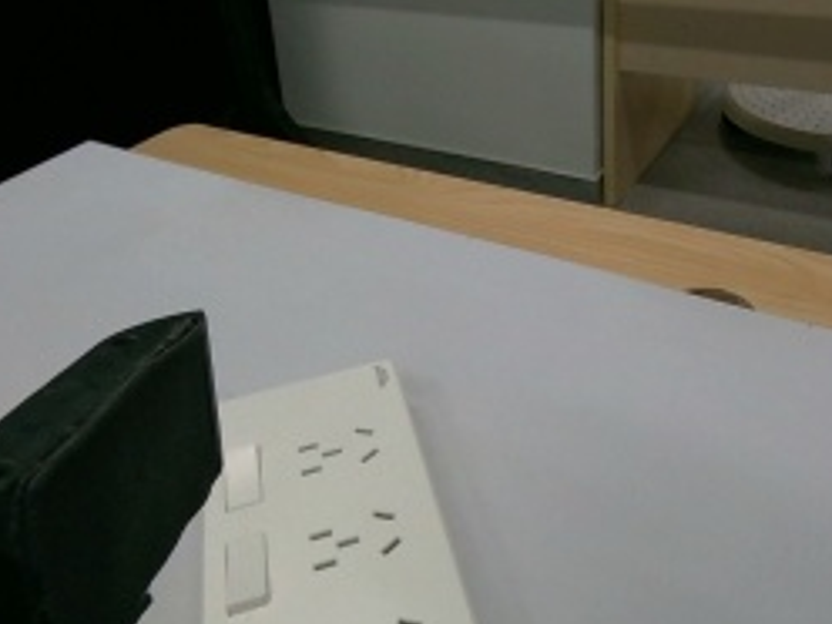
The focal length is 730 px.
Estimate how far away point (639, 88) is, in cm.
161.2
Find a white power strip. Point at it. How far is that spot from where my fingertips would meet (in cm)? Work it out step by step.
Where the fingertips would meet: pixel (536, 333), depth ≈ 11.2 cm
White power strip: pixel (340, 618), depth ≈ 23.3 cm
Ahead = object depth − fingertip depth = 23.3 − 11.2 = 12.1 cm
Right of the fingertips ≈ -5.3 cm
Down from the fingertips ≈ 9.8 cm
Straight-line distance = √(ahead² + right² + down²) = √(12.1² + (-5.3)² + 9.8²) = 16.4 cm
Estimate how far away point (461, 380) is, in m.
0.35
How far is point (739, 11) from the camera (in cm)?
132.1
